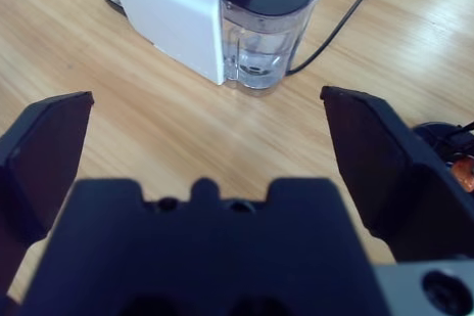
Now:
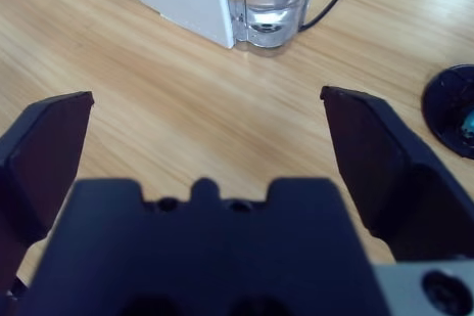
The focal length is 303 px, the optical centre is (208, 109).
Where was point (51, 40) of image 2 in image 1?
[41, 59]
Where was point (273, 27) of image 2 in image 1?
[261, 70]
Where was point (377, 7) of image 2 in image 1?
[358, 60]
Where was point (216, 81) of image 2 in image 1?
[203, 115]
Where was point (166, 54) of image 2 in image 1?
[156, 85]
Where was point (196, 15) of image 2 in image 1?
[190, 52]
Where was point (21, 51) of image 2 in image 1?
[9, 67]
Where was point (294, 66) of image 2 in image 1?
[279, 109]
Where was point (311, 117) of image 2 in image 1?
[292, 159]
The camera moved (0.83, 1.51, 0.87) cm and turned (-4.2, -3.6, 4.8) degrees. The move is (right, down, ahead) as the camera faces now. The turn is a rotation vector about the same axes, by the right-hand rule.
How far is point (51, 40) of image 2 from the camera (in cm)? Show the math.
Match in image 1: (41, 59)
Lens distortion: small
With the camera's turn undone = (41, 59) rotated by (4.2, 3.6, -4.8) degrees = (59, 51)
Parallax in y = 51 - 40 = 11 px
Pixels from centre = 51 - 109 = -58 px
Depth = (focal length * move down - pixels from centre * move ahead) / parallax = (303 * 1.51 - (-58) * 0.87) / 11 = (457.53 - (-50.46)) / 11 = 507.99 / 11 = 46.2 cm
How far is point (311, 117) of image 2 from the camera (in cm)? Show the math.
Match in image 1: (292, 159)
Lens distortion: small
With the camera's turn undone = (292, 159) rotated by (4.2, 3.6, -4.8) degrees = (315, 129)
Parallax in y = 129 - 117 = 12 px
Pixels from centre = 129 - 109 = 20 px
Depth = (focal length * move down - pixels from centre * move ahead) / parallax = (303 * 1.51 - 20 * 0.87) / 12 = (457.53 - 17.4) / 12 = 440.13 / 12 = 36.7 cm
